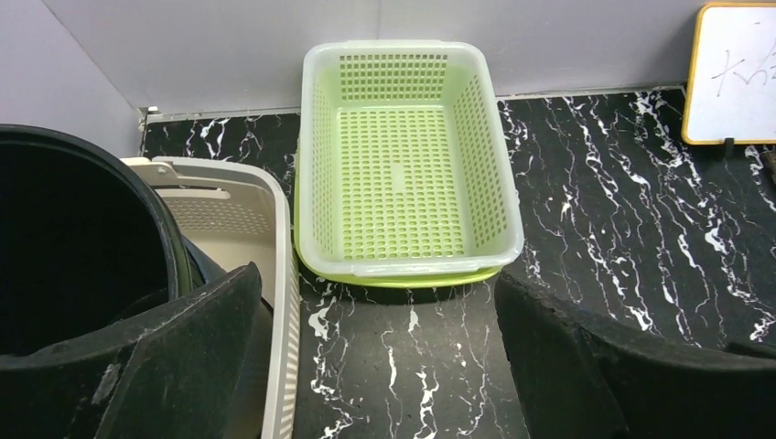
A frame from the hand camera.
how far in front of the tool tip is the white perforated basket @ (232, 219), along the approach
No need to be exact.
24 cm
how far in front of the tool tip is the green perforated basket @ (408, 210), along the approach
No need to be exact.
31 cm
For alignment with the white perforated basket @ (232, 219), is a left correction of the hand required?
yes
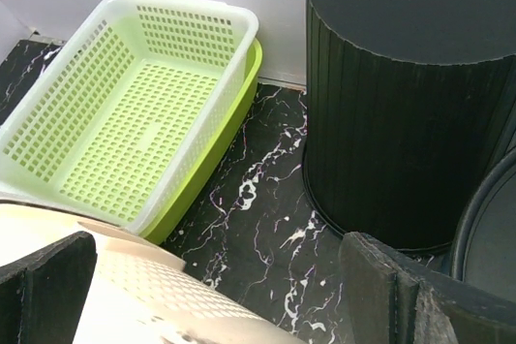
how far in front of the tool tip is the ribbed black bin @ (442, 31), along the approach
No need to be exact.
15 cm
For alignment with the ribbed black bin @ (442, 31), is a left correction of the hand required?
no
